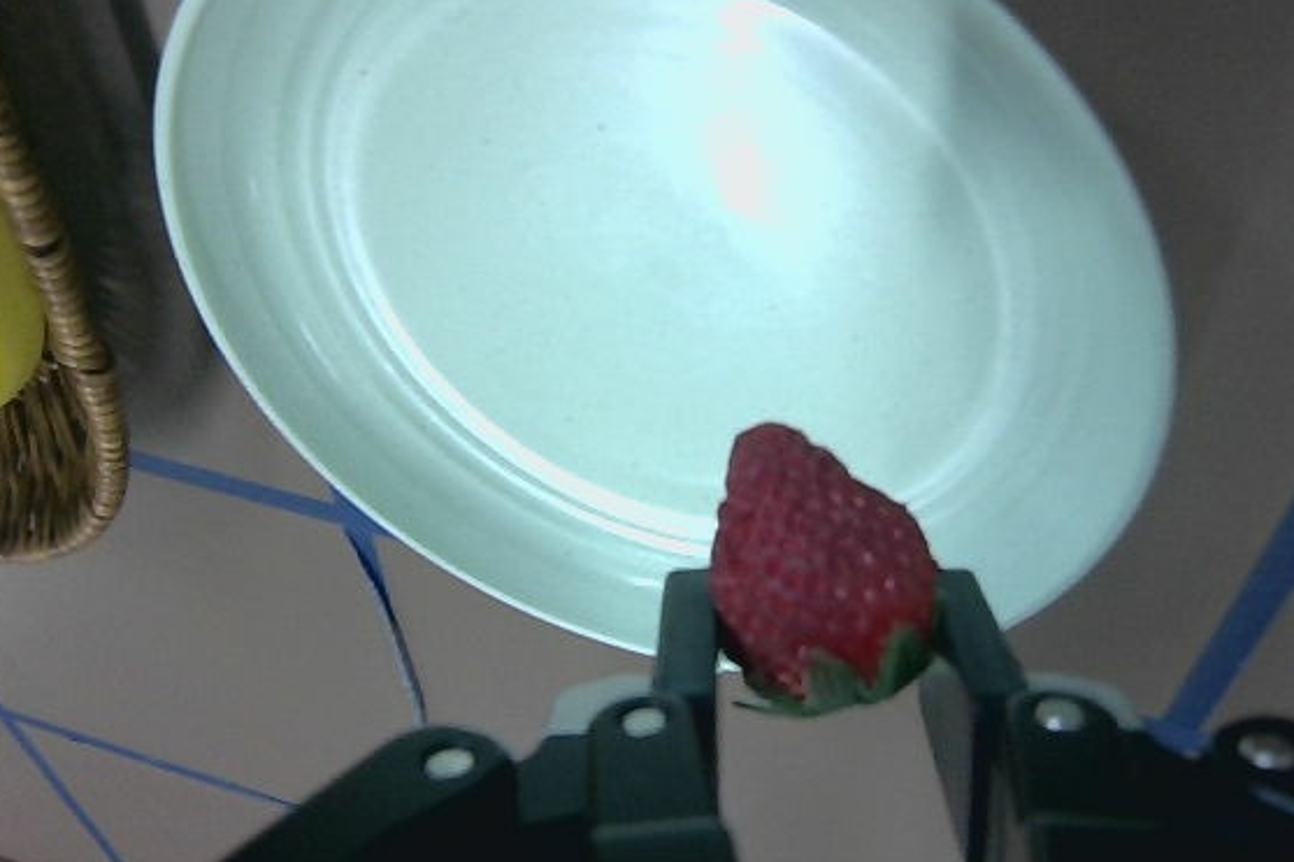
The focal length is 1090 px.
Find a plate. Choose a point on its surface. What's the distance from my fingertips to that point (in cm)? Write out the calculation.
Where the fingertips would meet: at (823, 631), depth ≈ 15.9 cm
Plate: at (565, 231), depth ≈ 22.0 cm
Ahead = object depth - fingertip depth = 22.0 - 15.9 = 6.1 cm
Right of the fingertips ≈ -4.8 cm
Down from the fingertips ≈ -6.6 cm
Distance = √(ahead² + right² + down²) = √(6.1² + (-4.8)² + (-6.6)²) = 10.2 cm
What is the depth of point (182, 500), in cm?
33.9
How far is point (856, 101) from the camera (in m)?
0.184
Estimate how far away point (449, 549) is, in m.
0.271
